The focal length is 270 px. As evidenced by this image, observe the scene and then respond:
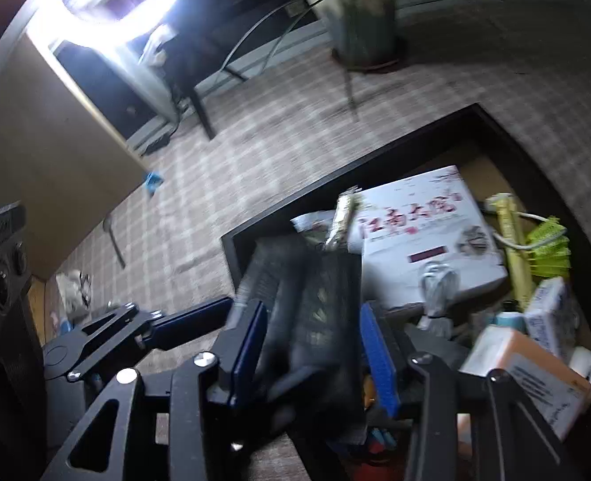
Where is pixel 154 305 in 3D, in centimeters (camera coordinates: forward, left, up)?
(34.0, 19.9, -9.1)

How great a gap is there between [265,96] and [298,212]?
25.2cm

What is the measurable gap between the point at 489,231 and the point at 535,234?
49 millimetres

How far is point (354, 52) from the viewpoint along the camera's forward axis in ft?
1.034

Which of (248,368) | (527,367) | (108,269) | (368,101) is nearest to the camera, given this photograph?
(248,368)

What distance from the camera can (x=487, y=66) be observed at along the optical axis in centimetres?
26.3

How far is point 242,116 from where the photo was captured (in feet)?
1.303

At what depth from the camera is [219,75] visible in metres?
0.454

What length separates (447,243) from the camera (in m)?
0.187

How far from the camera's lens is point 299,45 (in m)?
0.421

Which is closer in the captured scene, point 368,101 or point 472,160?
point 472,160

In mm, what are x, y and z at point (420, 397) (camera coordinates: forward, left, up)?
(61, -34, -44)

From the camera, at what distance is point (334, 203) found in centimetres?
25.6

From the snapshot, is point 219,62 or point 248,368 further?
point 219,62

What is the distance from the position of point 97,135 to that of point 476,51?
2.064ft

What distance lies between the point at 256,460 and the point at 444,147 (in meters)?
0.385

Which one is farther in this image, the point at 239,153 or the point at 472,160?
the point at 239,153

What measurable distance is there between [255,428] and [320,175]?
26.5cm

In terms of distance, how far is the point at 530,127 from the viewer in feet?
0.713

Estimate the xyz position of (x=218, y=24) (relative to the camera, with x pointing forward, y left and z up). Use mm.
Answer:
(361, 146, 383)

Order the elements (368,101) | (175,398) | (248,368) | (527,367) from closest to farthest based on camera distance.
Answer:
1. (175,398)
2. (248,368)
3. (527,367)
4. (368,101)

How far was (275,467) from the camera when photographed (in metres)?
0.209

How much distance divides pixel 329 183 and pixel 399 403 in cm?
20.6
